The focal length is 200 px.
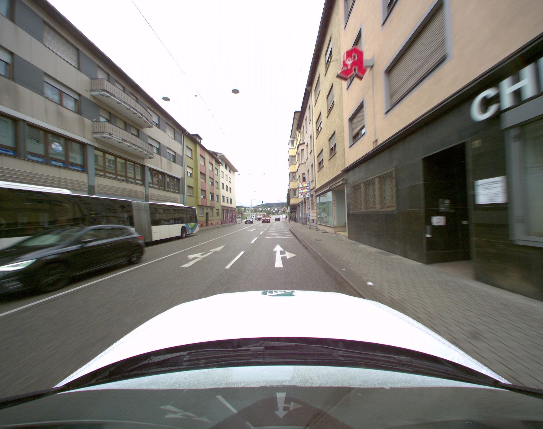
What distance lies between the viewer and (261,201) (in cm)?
6352

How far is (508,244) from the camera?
130 inches

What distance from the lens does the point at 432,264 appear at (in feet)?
17.8

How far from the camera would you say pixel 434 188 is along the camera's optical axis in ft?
17.8

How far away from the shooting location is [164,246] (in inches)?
477

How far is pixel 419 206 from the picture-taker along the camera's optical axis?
18.2 ft

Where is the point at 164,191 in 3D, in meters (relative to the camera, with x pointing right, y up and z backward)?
(-12.83, 2.47, -23.54)

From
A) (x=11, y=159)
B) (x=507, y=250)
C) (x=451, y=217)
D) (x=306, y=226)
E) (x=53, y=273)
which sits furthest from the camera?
(x=306, y=226)

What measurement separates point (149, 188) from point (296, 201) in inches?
987

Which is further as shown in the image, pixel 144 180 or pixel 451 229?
pixel 144 180

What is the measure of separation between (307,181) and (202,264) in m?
20.4

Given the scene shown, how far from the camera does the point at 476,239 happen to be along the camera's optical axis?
400 centimetres

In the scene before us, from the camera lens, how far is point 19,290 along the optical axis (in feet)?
14.0

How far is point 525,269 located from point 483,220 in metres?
0.99

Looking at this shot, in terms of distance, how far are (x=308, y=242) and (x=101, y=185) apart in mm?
15542

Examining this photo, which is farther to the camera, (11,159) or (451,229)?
(11,159)

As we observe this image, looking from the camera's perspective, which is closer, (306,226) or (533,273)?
(533,273)

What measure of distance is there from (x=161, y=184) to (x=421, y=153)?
30225 millimetres

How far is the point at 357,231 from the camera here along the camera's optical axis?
10112mm

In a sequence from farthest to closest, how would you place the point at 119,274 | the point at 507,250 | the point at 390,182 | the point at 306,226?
the point at 306,226, the point at 390,182, the point at 119,274, the point at 507,250

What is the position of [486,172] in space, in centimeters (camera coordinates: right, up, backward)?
(391, 74, -377)

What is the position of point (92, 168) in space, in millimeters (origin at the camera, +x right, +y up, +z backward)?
(-12909, 3084, -14309)

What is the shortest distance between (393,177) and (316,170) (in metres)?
13.4
